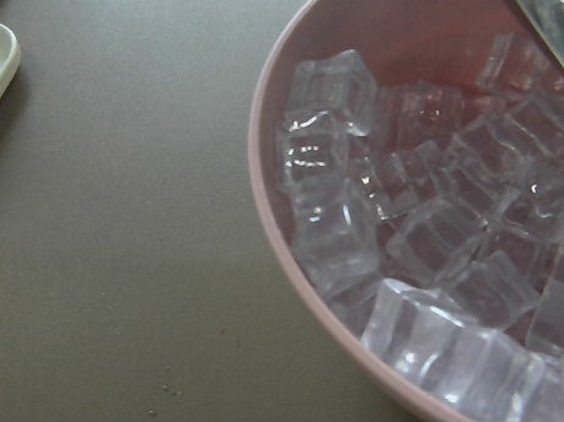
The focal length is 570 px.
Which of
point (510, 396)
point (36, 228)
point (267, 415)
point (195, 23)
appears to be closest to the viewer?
point (510, 396)

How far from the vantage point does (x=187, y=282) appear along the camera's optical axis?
0.25m

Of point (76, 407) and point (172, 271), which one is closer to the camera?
point (76, 407)

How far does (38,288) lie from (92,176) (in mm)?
64

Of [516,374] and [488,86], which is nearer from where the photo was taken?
[516,374]

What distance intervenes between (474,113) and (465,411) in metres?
0.15

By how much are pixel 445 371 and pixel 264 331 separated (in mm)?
104

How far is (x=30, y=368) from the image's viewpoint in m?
0.24

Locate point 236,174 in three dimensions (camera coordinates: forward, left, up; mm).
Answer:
(283, 22, 18)

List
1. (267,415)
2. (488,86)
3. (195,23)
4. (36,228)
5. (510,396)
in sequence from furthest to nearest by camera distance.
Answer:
(195,23), (36,228), (488,86), (267,415), (510,396)

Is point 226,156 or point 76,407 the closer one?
point 76,407

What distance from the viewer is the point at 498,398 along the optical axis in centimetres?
13.6

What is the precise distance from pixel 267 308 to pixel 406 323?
9.5cm

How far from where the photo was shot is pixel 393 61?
0.24m

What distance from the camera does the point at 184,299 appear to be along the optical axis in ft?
0.81

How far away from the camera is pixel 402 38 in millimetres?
233

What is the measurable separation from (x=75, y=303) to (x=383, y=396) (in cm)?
13.9

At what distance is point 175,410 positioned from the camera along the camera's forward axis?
8.75 inches

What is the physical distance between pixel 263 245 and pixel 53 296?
0.10 metres

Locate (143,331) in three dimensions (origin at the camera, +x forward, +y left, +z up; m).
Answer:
(0.243, 0.058, -0.051)

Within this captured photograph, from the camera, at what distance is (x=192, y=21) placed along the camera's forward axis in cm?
35.3

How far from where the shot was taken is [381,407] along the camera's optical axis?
0.21m

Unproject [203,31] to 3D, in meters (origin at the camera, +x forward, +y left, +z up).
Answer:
(0.347, 0.046, 0.107)
